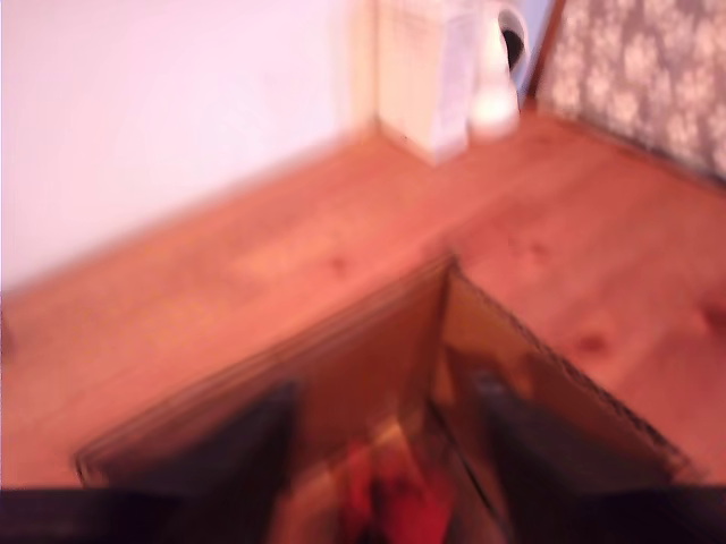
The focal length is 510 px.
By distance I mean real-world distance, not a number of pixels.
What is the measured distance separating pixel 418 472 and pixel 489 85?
1.405 ft

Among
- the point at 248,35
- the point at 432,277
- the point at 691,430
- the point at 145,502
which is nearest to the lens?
the point at 145,502

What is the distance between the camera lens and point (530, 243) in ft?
1.53

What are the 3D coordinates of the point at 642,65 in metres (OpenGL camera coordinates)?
(0.286, 0.219, -0.533)

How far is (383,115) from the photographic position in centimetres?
59.2

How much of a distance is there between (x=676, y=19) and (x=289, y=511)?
0.55 meters

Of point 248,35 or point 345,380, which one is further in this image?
point 248,35

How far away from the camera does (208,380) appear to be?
1.229 feet

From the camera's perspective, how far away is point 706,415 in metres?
0.35

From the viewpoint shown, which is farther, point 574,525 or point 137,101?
point 137,101

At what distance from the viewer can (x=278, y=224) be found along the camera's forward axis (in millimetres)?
494

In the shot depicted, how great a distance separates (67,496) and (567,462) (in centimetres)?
7.1

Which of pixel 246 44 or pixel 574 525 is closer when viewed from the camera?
pixel 574 525

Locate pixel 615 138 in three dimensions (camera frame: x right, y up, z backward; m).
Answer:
(0.284, 0.157, -0.587)

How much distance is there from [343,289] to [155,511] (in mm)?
369

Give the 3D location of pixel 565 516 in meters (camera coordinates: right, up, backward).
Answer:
(0.031, -0.038, -0.081)

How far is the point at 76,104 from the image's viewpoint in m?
0.39

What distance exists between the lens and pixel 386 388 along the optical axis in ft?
0.91

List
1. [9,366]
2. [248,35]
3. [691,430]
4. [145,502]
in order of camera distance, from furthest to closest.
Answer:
1. [248,35]
2. [9,366]
3. [691,430]
4. [145,502]

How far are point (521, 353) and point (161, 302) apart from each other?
0.33m

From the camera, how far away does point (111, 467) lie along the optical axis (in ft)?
0.51

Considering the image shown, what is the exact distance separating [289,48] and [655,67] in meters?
0.37

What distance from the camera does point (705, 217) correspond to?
487 millimetres
